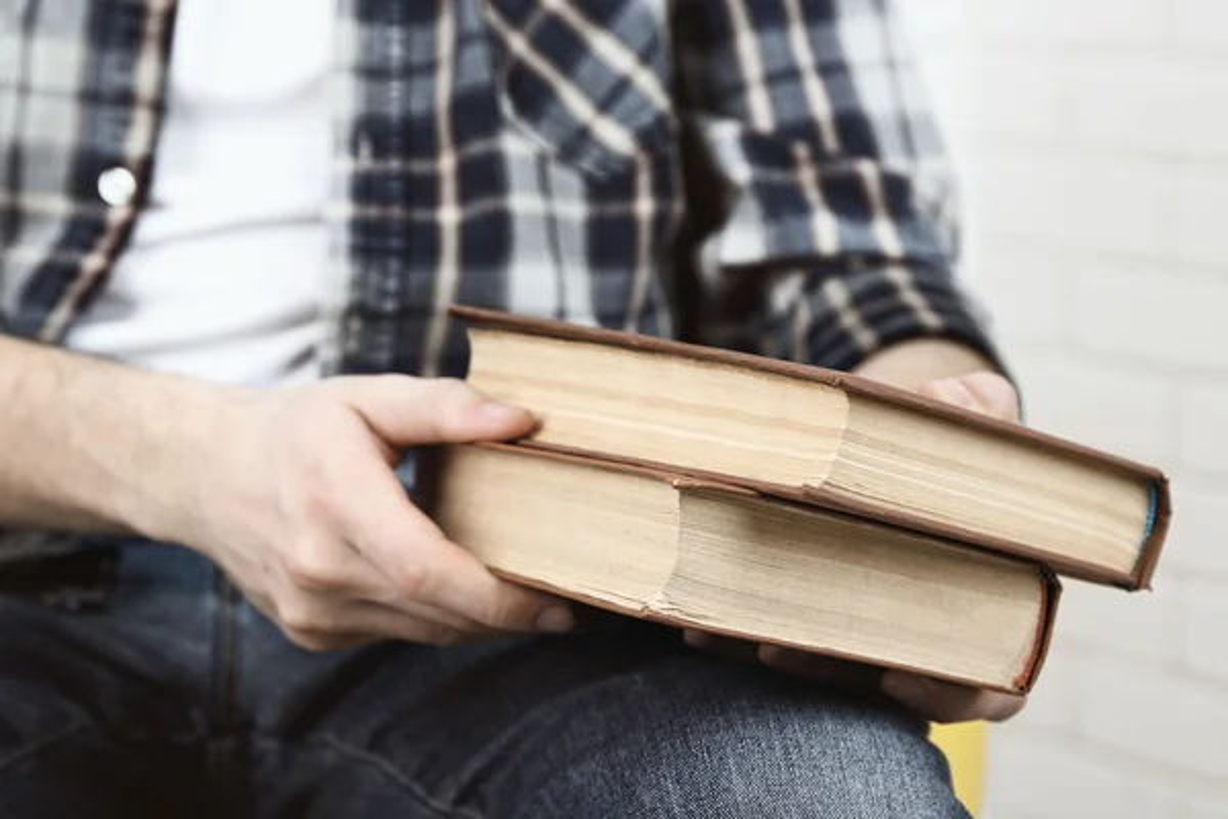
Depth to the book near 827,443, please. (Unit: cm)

Around 81.8 centimeters.

